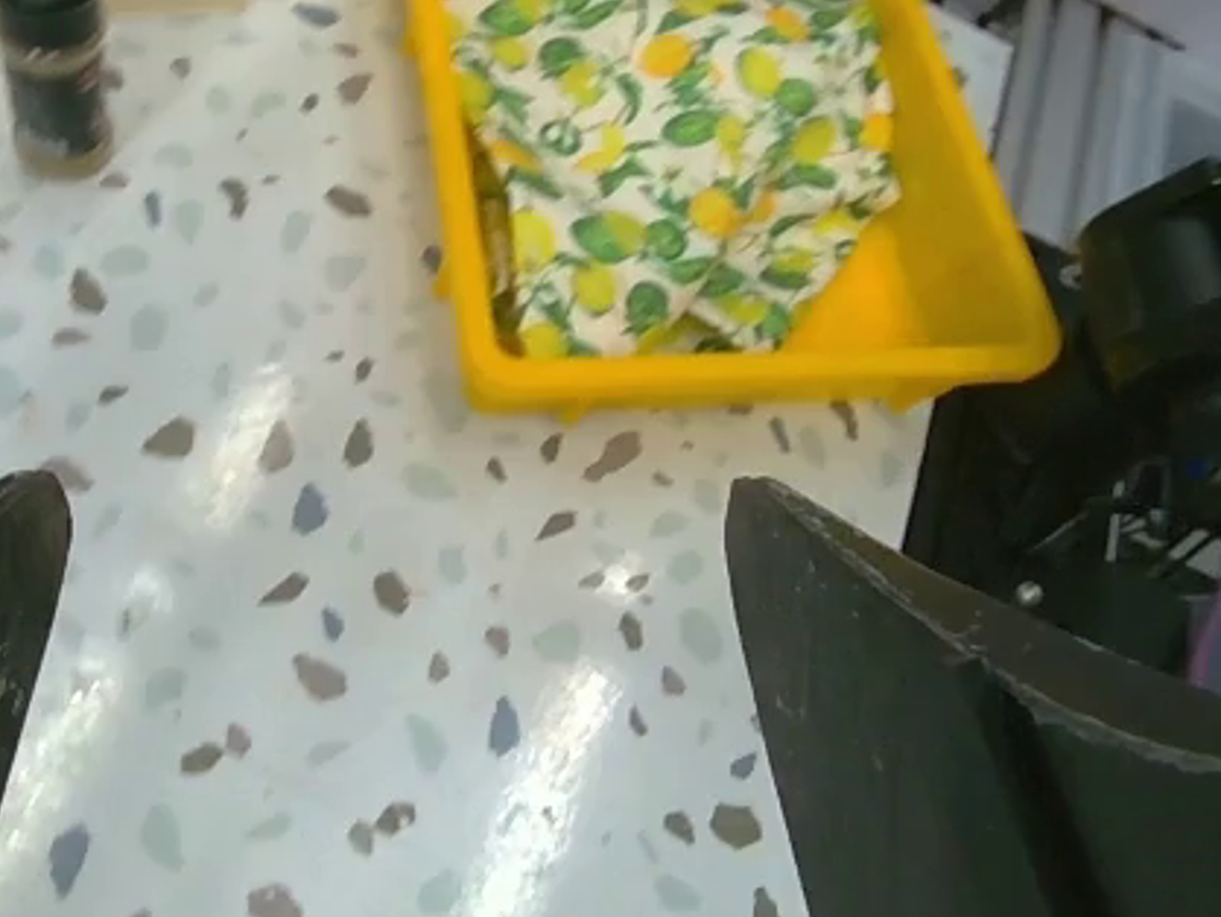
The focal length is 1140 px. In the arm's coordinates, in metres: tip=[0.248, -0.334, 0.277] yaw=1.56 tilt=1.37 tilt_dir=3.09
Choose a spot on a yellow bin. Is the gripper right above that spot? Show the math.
Yellow bin: pixel (936, 305)
Spot straight below the gripper: (275, 786)
Gap right in the image ≈ 0.278 m
Gap up in the image ≈ 0.204 m
Image right, in the arm's axes = (cos(yaw), sin(yaw)) = (cos(1.56), sin(1.56)) = (0.011, 1.000)
Image up, in the arm's axes = (-sin(yaw), cos(yaw)) = (-1.000, 0.011)
Move = gap right × image right + gap up × image up = 0.278 × (0.011, 1.000) + 0.204 × (-1.000, 0.011) = (-0.201, 0.280) m
New position = tip + move = (0.248, -0.334) + (-0.201, 0.280) = (0.047, -0.054) m
Length of the move = √((-0.201)² + 0.280²) = 0.345 m
Lined up (within 0.02 m)? 0.345 ≥ 0.02, so no
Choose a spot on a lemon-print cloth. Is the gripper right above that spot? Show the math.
Lemon-print cloth: pixel (676, 91)
Spot straight below the gripper: (275, 786)
Gap right in the image ≈ 0.147 m
Gap up in the image ≈ 0.273 m
Image right, in the arm's axes = (cos(yaw), sin(yaw)) = (cos(1.56), sin(1.56)) = (0.011, 1.000)
Image up, in the arm's axes = (-sin(yaw), cos(yaw)) = (-1.000, 0.011)
Move = gap right × image right + gap up × image up = 0.147 × (0.011, 1.000) + 0.273 × (-1.000, 0.011) = (-0.271, 0.150) m
New position = tip + move = (0.248, -0.334) + (-0.271, 0.150) = (-0.023, -0.184) m
Length of the move = √((-0.271)² + 0.150²) = 0.310 m
Lined up (within 0.02 m)? 0.310 ≥ 0.02, so no
